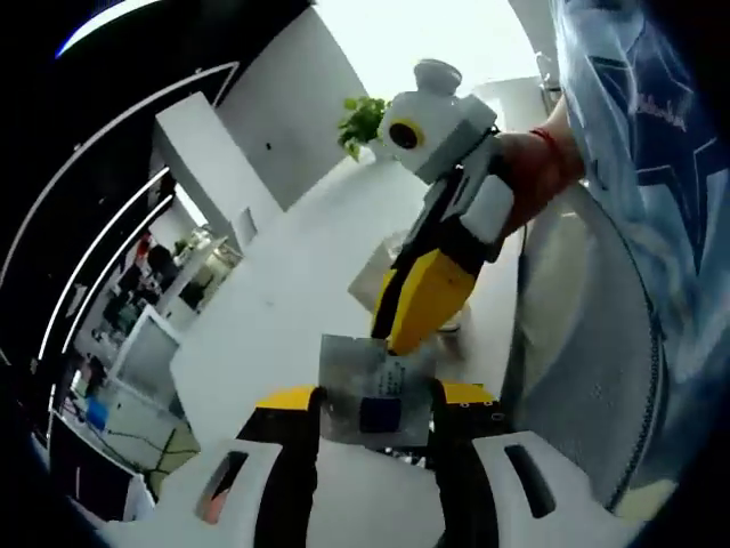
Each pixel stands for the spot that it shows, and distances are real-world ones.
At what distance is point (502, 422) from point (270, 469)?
76 mm

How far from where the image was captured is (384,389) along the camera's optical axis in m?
0.113

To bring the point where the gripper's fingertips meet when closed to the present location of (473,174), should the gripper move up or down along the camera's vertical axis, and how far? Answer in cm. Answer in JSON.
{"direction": "up", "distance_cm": 10.6}

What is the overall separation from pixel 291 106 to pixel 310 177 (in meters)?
1.080

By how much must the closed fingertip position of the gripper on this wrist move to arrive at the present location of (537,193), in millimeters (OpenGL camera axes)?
(126, 109, -15)

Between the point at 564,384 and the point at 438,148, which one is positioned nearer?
the point at 438,148

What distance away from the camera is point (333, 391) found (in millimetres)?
115

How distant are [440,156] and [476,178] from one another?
5.1cm

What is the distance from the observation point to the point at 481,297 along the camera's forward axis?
1.114ft

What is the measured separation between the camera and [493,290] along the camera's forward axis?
0.337 metres

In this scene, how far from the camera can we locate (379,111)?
38.53 inches

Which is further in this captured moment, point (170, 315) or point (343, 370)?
point (170, 315)

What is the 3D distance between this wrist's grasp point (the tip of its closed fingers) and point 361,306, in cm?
33.5

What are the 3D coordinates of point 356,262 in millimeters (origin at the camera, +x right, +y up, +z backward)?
(-32, 28, -578)

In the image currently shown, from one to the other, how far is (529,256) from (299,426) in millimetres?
388

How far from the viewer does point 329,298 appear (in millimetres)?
526

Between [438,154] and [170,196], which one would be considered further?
[170,196]

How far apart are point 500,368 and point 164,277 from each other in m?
4.057

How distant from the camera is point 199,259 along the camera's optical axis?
2.292 metres

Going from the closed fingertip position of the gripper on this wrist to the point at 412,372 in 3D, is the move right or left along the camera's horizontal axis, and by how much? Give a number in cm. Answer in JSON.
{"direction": "right", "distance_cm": 2.4}

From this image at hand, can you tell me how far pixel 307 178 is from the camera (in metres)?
3.222

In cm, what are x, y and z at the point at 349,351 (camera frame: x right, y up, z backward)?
(-1.0, -4.0, -12.1)

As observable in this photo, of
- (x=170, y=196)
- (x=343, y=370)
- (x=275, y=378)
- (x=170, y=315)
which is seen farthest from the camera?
(x=170, y=196)

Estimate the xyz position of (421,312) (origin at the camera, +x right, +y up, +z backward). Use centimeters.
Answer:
(2.4, -1.8, -11.0)

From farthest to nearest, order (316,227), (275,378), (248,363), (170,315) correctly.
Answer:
(170,315), (316,227), (248,363), (275,378)

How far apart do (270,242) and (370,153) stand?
863 mm

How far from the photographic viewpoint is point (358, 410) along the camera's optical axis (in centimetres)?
11.0
